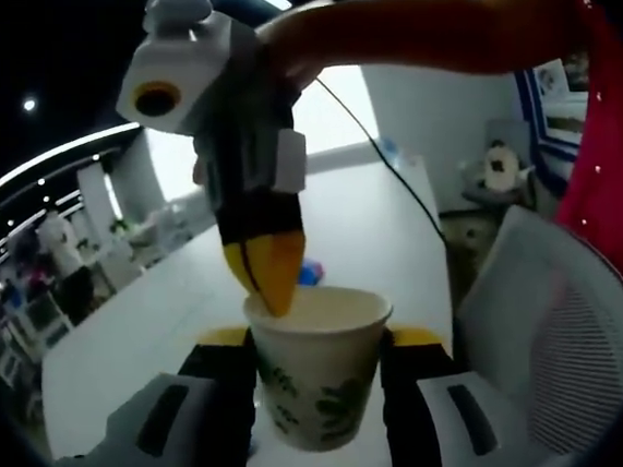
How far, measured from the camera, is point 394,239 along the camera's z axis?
0.576 meters

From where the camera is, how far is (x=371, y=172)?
57.49 inches

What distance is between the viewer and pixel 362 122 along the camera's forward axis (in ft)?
6.941

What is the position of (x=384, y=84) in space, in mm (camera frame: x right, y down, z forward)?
(706, -1444, 1836)

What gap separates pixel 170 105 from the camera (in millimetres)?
90

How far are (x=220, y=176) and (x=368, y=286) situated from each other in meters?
0.381

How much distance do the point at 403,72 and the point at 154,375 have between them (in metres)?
2.573

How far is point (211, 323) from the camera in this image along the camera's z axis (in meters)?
0.451

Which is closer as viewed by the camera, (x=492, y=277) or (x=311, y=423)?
(x=311, y=423)

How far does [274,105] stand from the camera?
9.8 centimetres

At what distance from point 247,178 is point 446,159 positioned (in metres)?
2.356

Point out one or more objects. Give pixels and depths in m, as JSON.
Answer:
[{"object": "white tabletop", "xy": [132, 343], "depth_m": 0.415}]

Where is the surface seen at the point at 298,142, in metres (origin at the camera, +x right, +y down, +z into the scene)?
(-0.006, -0.043, 0.103)

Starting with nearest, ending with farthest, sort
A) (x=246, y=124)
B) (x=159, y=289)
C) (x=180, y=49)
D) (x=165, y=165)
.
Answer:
(x=180, y=49)
(x=246, y=124)
(x=159, y=289)
(x=165, y=165)

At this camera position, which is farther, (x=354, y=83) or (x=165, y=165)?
(x=165, y=165)

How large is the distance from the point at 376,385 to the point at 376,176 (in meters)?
1.259

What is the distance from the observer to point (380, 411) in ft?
0.666

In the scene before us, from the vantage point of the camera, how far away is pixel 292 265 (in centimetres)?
11.7
